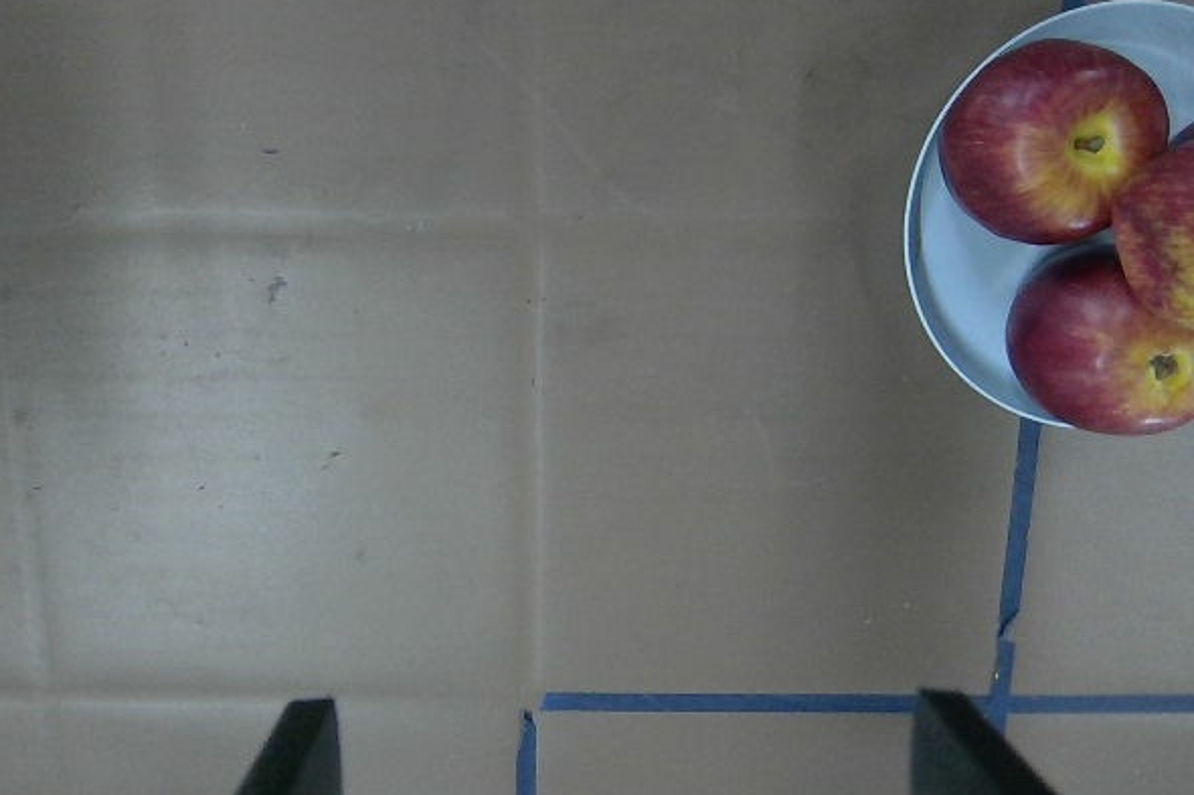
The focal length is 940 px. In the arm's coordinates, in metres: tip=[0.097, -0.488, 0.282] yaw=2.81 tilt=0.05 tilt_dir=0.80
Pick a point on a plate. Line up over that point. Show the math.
Plate: at (952, 278)
Where the gripper would land: (590, 420)
Error right in the picture: about 0.162 m
Error up in the picture: about 0.063 m
Picture right, in the arm's axes = (cos(yaw), sin(yaw)) = (cos(2.81), sin(2.81)) = (-0.946, 0.326)
Picture up, in the arm's axes = (-sin(yaw), cos(yaw)) = (-0.326, -0.946)
Move = error right * picture right + error up * picture up = 0.162 * (-0.946, 0.326) + 0.063 * (-0.326, -0.946) = (-0.174, -0.007) m
Goal = tip + move = (0.097, -0.488) + (-0.174, -0.007) = (-0.077, -0.495) m
Length of the move = sqrt((-0.174)^2 + (-0.007)^2) = 0.174 m
Lined up already (within 0.02 m)? 0.174 >= 0.02, so no
